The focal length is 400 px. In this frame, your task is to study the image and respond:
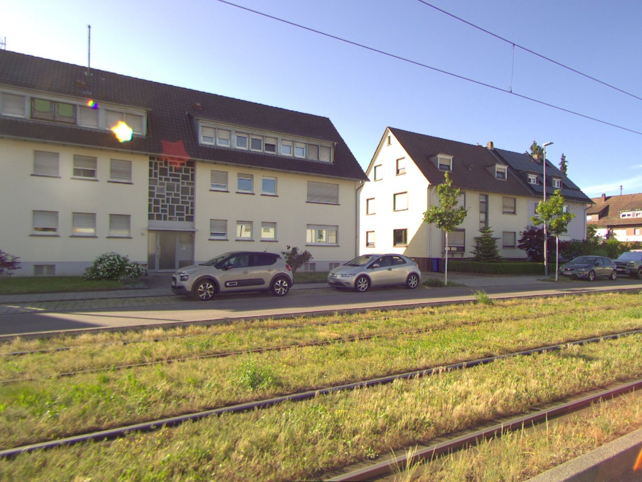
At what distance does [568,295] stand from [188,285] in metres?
12.4

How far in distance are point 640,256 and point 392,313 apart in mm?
26408

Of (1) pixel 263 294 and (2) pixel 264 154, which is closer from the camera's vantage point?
(1) pixel 263 294

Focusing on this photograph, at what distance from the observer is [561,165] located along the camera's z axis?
4900cm

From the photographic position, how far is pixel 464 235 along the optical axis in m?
31.8

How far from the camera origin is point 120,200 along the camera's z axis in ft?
65.6

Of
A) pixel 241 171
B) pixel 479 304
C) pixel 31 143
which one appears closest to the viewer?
pixel 479 304

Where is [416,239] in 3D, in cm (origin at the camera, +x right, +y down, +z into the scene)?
(744, -12, 3051)

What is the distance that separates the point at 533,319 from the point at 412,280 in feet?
28.4

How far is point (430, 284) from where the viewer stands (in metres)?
16.8

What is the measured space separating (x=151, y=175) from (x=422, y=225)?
62.3 ft

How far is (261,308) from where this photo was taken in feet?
31.1

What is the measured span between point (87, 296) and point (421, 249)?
23.2m

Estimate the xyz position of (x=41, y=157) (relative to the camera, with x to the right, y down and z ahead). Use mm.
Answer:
(-12792, -3669, 18506)

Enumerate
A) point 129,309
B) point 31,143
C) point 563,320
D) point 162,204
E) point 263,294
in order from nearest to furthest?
point 563,320 → point 129,309 → point 263,294 → point 31,143 → point 162,204

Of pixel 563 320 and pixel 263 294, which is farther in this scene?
pixel 263 294

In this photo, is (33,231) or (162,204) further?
(162,204)

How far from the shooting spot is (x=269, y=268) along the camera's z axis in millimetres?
13348

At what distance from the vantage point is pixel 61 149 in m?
18.8

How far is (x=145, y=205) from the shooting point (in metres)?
20.5

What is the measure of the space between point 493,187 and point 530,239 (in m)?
5.00

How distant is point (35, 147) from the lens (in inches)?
724

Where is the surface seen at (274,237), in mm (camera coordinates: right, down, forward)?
(-2795, -167, 24006)
